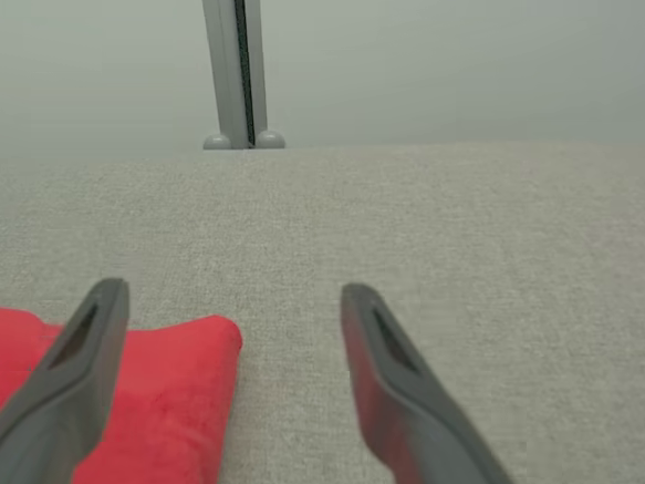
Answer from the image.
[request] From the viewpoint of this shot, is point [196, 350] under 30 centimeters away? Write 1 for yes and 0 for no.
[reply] 1
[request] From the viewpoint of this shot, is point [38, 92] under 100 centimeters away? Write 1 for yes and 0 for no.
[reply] 1
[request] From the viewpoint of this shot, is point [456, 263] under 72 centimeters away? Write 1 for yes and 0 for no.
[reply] 1
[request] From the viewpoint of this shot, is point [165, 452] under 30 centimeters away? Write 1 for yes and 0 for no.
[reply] 1
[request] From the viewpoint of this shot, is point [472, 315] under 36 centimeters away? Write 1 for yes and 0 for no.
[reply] 1
